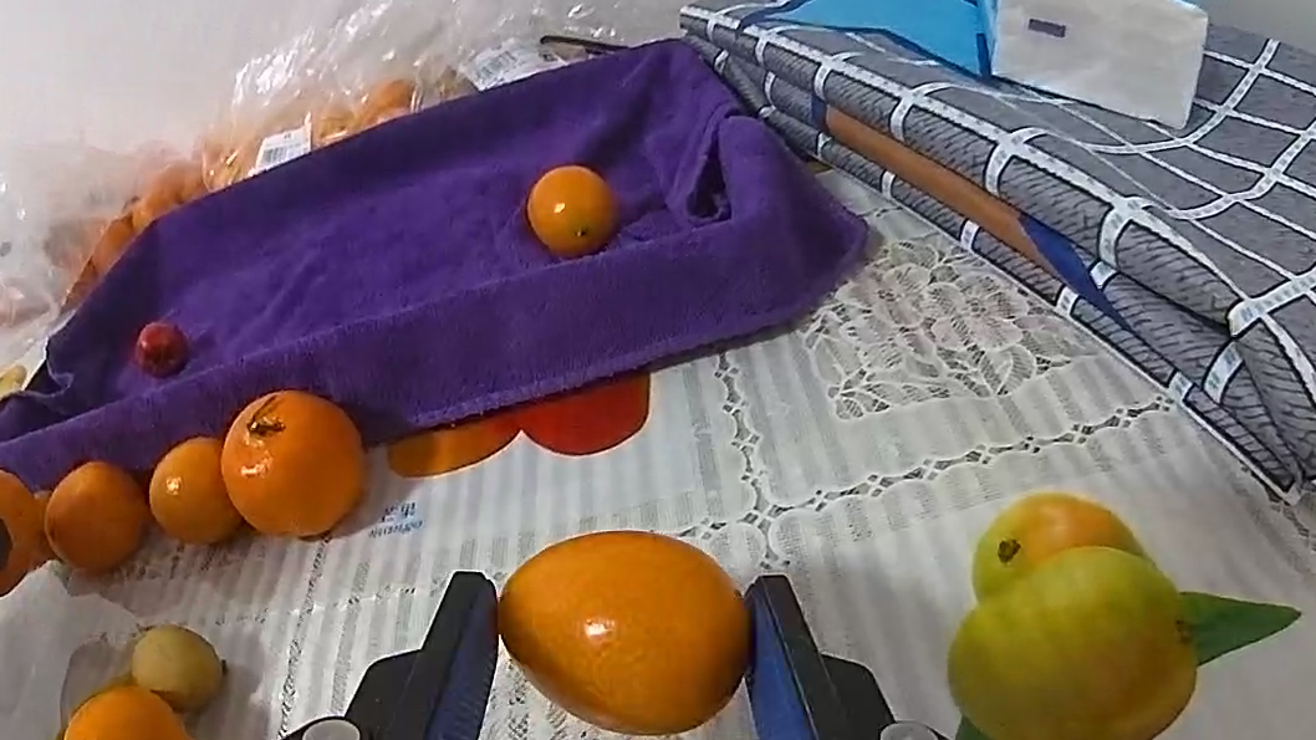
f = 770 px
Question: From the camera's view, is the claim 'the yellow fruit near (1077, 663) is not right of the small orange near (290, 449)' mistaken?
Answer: yes

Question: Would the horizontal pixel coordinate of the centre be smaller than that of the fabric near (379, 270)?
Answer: no

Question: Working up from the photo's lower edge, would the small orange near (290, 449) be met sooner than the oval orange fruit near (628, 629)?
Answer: no

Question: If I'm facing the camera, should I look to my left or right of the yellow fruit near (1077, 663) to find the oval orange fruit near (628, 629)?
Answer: right

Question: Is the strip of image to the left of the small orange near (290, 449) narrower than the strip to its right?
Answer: yes

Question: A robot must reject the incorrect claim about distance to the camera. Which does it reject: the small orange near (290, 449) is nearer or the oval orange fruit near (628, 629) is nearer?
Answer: the small orange is nearer

